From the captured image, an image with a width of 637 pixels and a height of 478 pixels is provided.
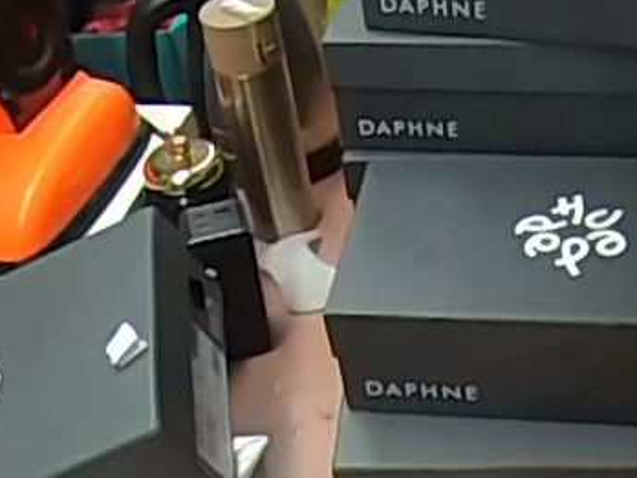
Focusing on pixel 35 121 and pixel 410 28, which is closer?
pixel 410 28

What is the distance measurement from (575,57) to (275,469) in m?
0.382

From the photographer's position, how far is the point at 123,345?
60.0 centimetres

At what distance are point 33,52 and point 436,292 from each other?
0.411 m

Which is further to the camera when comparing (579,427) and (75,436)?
(579,427)

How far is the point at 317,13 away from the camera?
39.47 inches

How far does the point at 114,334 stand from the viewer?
61.4 cm

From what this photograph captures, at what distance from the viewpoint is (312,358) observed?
85.2 centimetres

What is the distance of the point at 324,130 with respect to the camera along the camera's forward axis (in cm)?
105.9

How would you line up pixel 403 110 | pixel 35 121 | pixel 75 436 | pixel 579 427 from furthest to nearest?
pixel 35 121 → pixel 403 110 → pixel 579 427 → pixel 75 436

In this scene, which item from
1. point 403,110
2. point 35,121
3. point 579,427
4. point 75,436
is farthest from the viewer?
point 35,121

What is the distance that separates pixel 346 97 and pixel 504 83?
4.33 inches

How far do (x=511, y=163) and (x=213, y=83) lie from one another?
0.344m

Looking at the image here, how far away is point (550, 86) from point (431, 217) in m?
0.121

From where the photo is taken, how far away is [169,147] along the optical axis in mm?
845

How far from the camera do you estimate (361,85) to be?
0.706 metres

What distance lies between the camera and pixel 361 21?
2.287ft

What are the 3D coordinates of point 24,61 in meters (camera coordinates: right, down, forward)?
(-0.234, -0.143, 0.830)

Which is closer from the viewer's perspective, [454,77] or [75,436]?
[75,436]

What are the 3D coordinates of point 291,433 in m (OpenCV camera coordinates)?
(-0.020, 0.150, 0.807)

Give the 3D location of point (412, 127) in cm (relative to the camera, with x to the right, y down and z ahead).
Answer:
(6.8, -8.1, 73.3)

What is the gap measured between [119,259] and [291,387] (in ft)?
0.766

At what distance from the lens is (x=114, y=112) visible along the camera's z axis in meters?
0.926
